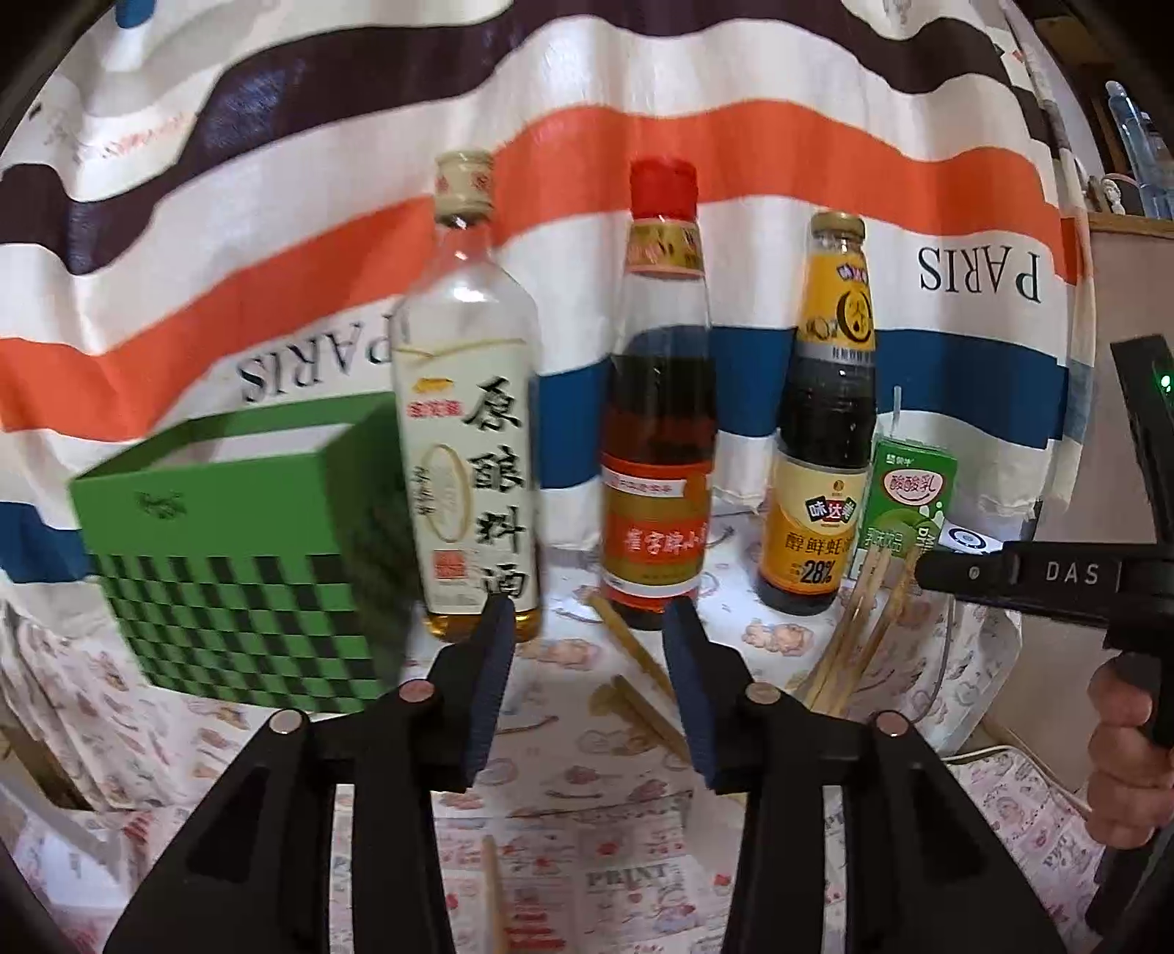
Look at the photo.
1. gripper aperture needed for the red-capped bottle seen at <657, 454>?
0.06 m.
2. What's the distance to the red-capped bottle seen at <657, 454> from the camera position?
0.22 m.
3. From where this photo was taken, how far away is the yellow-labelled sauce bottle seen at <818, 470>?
0.23 m.
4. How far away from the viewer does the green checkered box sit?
0.14 m.
